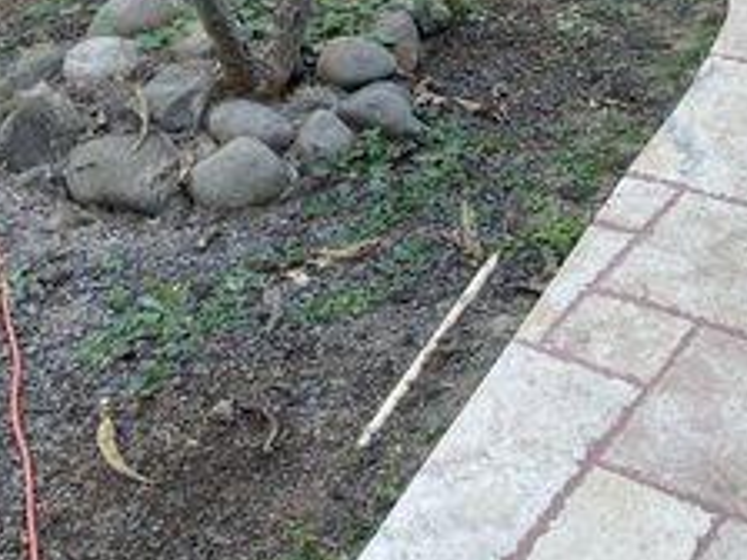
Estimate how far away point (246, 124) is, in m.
2.816
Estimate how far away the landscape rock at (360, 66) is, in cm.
299.2
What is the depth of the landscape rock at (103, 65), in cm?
303.5
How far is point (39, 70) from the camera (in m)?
3.139
